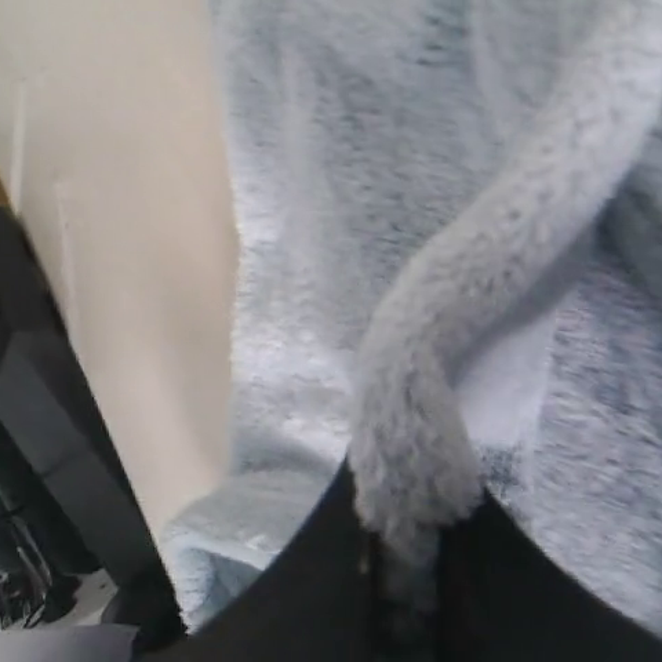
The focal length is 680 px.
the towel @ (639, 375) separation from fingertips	5cm
